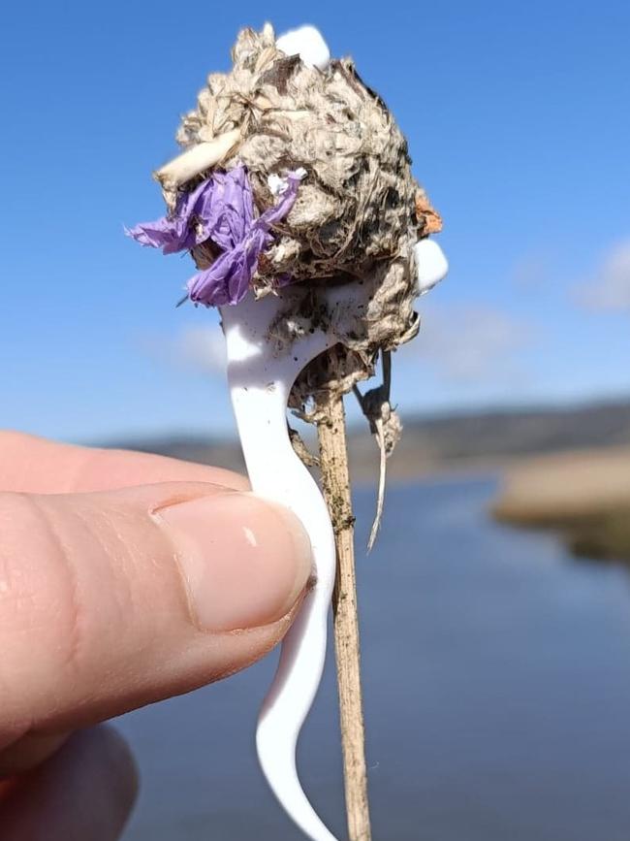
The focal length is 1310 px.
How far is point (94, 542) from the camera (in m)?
0.142
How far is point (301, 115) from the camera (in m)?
0.138
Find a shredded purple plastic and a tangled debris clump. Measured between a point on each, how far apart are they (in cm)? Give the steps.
Shredded purple plastic: at (224, 230), depth ~ 14.0 cm
Tangled debris clump: at (328, 205), depth ~ 13.8 cm
Difference in the image plane ~ 1.1 cm
Depth difference = 14.0 - 13.8 = 0.2 cm
Total distance = sqrt(difference in the image plane**2 + depth difference**2) = sqrt(1.1**2 + 0.2**2) = 1.1 cm
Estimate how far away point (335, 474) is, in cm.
15.5
